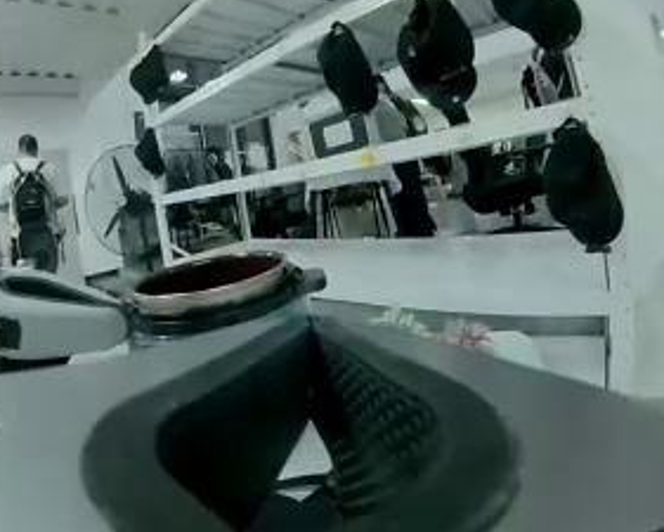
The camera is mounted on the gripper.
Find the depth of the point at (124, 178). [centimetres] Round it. 227 cm
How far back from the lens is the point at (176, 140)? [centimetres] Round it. 527 cm
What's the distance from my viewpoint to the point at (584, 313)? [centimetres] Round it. 75 cm
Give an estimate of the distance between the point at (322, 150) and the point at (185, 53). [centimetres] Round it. 124 cm
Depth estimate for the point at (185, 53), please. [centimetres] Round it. 173 cm
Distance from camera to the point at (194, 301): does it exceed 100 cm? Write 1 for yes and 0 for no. 0
